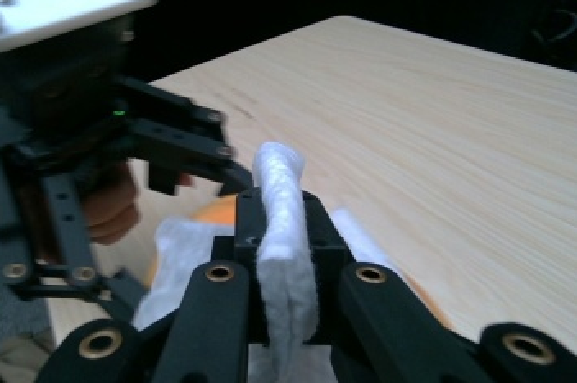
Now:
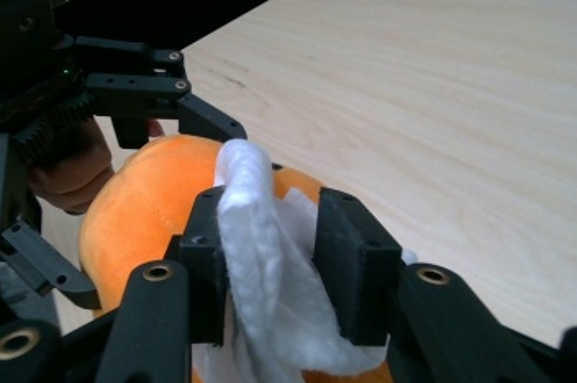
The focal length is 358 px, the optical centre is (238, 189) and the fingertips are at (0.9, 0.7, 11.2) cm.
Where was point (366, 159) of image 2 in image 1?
[366, 209]
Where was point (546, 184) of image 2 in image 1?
[523, 257]
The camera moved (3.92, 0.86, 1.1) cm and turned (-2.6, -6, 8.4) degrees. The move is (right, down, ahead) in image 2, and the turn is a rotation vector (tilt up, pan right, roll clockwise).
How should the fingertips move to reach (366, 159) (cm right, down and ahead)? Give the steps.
In image 1: (366, 209)
Lens distortion: small
Corrected for the turn = (366, 209) rotated by (2.6, 6, -8.4) degrees = (410, 171)
Parallax in x = 410 − 366 = 44 px
Pixels from centre = 410 − 238 = 172 px
Depth = (focal length × move right − pixels from centre × move ahead) / parallax = (358 × 3.92 − 172 × 1.1) / 44 = (1403.36 − 189.2) / 44 = 1214.16 / 44 = 27.6 cm
Right of the camera = (x − centre x) × depth / focal length = (366 − 238) × 27.6 / 358 = 9.9 cm
Down from the camera = (y − centre y) × depth / focal length = (159 − 189) × 27.6 / 358 = -2.3 cm
Offset = (right, down, depth) − fingertips = (9.9, -2.3, 27.6) − (0.9, 0.7, 11.2) = (9.0, -3.0, 16.4) cm
Between the fingers? no
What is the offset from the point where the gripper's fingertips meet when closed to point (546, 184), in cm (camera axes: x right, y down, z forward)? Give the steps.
In image 1: (523, 257)
Lens distortion: small
Corrected for the turn = (523, 257) rotated by (2.6, 6, -8.4) degrees = (595, 197)
Parallax in x = 595 − 546 = 49 px
Pixels from centre = 595 − 238 = 357 px
Depth = (focal length × move right − pixels from centre × move ahead) / parallax = (358 × 3.92 − 357 × 1.1) / 49 = (1403.36 − 392.7) / 49 = 1010.66 / 49 = 20.6 cm
Right of the camera ≈ 17.9 cm
Down from the camera ≈ -0.3 cm
Offset = (right, down, depth) − fingertips = (17.9, -0.3, 20.6) − (0.9, 0.7, 11.2) = (17.0, -1.0, 9.4) cm
Between the fingers? no
